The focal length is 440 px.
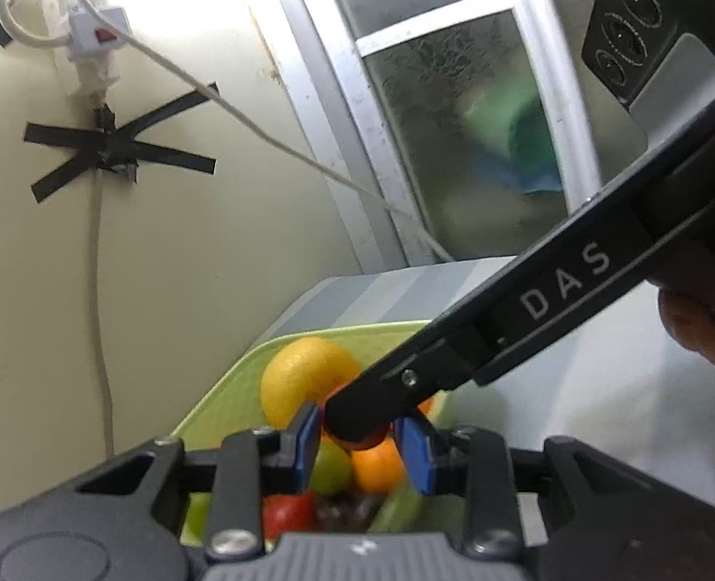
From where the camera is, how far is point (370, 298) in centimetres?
45.2

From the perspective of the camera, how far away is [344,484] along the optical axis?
0.204 m

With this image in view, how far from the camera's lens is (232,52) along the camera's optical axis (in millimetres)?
472

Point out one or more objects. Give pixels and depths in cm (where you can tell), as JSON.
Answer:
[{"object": "white cord", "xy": [295, 154]}, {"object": "bowl", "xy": [211, 404], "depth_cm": 29.4}, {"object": "power strip", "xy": [87, 20], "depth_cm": 26.7}]

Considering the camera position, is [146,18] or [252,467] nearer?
[252,467]

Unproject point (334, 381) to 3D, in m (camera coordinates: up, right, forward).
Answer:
(-0.054, -0.014, 0.259)

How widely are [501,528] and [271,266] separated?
480 mm

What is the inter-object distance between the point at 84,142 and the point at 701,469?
50.8cm

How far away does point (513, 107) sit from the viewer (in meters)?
0.455

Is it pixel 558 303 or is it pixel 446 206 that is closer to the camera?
pixel 558 303

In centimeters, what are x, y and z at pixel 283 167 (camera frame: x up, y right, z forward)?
(15.5, -9.3, 53.6)

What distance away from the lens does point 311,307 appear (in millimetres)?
496

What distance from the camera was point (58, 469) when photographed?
0.311 m

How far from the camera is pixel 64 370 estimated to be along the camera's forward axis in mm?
329

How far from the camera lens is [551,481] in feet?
0.270

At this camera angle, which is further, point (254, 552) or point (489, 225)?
point (489, 225)

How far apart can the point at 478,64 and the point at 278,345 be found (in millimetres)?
377

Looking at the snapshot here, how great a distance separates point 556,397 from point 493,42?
0.386 meters
